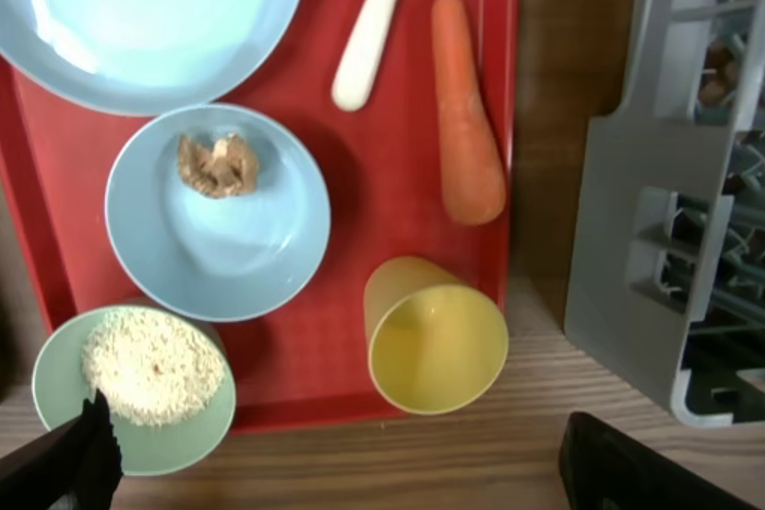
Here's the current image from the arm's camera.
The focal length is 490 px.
After flipping this image so left swaps with right, is the light blue plate at (221,257) on the right or left?
Right

Gripper yanks the carrot sideways, camera view: which way does it go, right or left?
Left

Is the pale green bowl at (164,449) closest to the left or right edge of the photo?
Left

Tapping the light blue plate at (221,257) on its left edge sends it which way, toward the centre or away from the centre of the image?
Toward the centre

